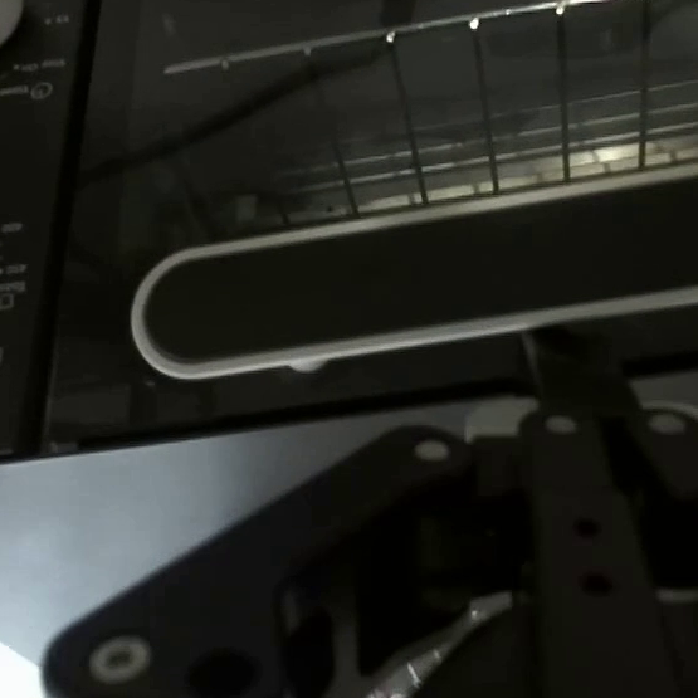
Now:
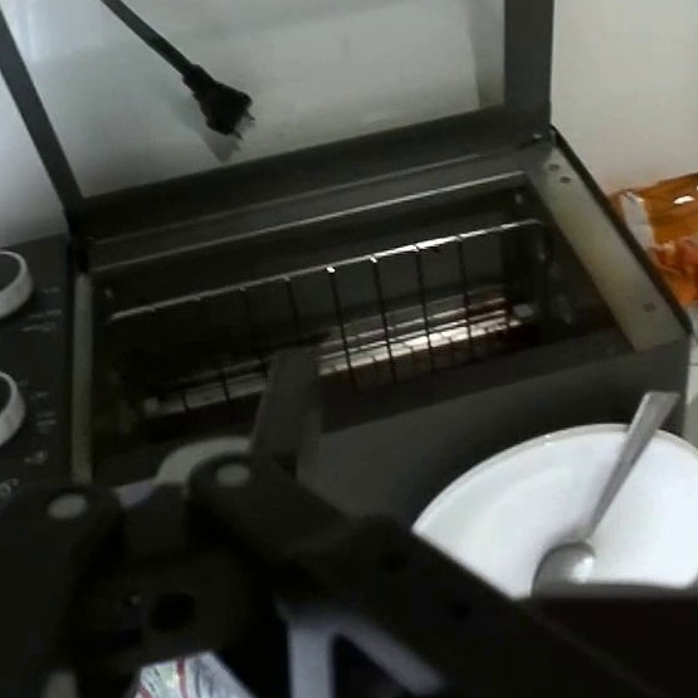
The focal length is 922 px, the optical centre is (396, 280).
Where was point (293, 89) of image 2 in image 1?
out of view
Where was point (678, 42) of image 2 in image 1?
out of view
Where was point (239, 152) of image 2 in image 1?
out of view
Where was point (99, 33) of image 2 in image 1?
out of view
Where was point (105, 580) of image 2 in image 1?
on the gripper
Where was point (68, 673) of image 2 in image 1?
on the gripper
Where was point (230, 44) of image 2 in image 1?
out of view
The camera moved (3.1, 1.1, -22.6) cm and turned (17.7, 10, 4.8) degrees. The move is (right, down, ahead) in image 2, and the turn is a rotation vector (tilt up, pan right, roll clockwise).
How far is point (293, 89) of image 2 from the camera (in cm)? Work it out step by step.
In image 1: out of view, so can't triangulate
Estimated depth ≈ 54.2 cm
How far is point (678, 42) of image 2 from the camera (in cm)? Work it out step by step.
In image 1: out of view, so can't triangulate
Estimated depth ≈ 59.0 cm
